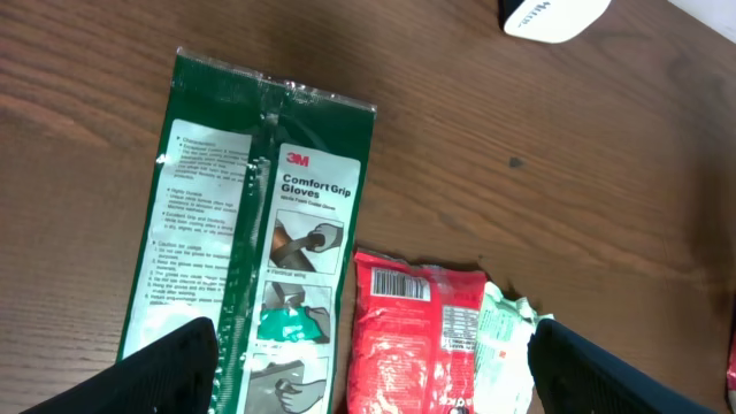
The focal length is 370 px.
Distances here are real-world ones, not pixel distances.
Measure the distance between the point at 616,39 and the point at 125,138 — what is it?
1.651ft

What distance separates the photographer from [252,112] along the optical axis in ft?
0.830

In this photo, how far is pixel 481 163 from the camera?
13.29 inches

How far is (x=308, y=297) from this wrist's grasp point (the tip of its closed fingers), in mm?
166

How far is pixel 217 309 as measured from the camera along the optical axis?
0.770ft

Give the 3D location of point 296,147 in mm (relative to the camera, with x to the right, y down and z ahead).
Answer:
(-52, -42, 262)

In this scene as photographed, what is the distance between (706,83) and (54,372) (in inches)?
28.60

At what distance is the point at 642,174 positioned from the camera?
1.379 ft

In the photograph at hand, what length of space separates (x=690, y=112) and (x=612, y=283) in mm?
264

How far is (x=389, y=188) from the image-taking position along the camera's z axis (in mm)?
301

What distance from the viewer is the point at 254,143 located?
0.825 ft

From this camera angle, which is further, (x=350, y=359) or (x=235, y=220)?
(x=350, y=359)

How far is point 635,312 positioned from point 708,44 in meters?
0.385

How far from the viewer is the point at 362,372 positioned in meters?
0.254

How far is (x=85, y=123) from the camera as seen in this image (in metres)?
0.229

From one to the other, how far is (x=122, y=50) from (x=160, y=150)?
2.84 inches

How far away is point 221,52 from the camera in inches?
10.34

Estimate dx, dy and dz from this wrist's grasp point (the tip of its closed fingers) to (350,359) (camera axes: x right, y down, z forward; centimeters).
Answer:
(-1.4, 7.7, 17.8)

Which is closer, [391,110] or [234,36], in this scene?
[234,36]

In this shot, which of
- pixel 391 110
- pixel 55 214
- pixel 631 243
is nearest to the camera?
pixel 55 214

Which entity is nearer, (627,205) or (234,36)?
(234,36)

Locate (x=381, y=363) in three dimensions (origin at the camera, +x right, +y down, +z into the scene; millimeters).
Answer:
(7, 106, 253)

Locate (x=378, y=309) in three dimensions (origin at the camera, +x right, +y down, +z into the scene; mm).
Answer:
(5, 70, 259)

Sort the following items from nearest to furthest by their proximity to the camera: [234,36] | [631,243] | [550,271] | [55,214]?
[55,214] → [234,36] → [550,271] → [631,243]

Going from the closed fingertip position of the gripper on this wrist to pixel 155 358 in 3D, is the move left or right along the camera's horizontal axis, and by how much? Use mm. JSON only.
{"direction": "left", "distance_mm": 41}

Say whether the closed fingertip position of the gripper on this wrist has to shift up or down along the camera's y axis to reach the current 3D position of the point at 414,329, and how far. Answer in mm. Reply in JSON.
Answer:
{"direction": "down", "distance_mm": 51}

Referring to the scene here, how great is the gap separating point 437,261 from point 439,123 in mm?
119
